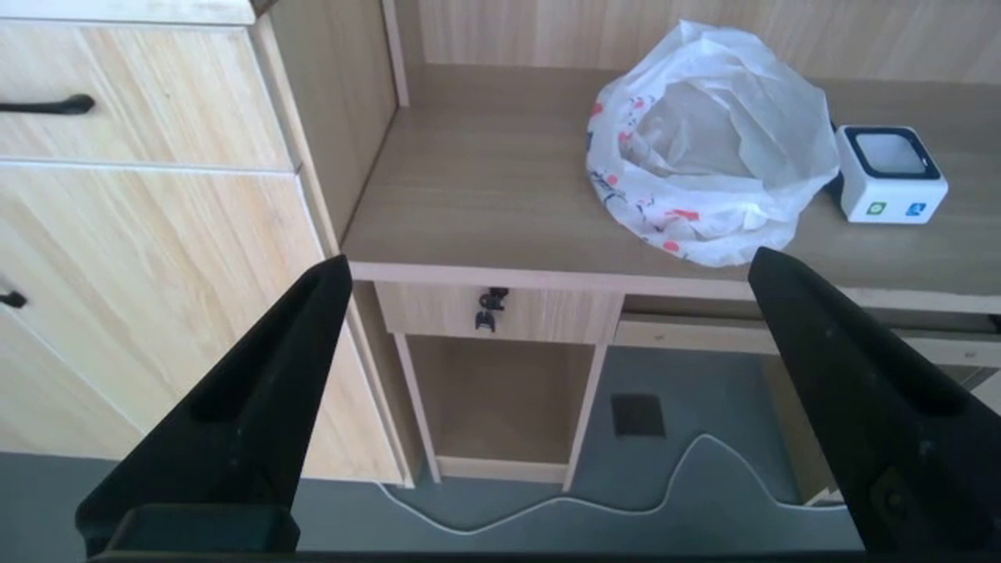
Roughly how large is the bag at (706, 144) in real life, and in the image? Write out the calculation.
Physical size: about 26.4 cm
Edges: (624, 77), (797, 220)
Apparent size = sqrt((797 - 624)^2 + (220 - 77)^2) = 224 px
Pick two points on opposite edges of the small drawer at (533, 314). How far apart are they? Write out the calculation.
Physical size: about 28.5 cm
Edges: (383, 309), (617, 318)
Apparent size = sqrt((617 - 383)^2 + (318 - 309)^2) = 234 px
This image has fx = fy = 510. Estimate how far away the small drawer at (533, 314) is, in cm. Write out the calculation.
Distance from the camera = focal length * physical size / apparent size = 510 * 28.5 / 234 = 62.1 cm
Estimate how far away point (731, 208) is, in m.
0.521
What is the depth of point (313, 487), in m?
1.056
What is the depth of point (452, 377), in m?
1.081
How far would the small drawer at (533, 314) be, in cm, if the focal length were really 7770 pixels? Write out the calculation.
Distance from the camera = focal length * physical size / apparent size = 7770 * 28.5 / 234 = 946.3 cm
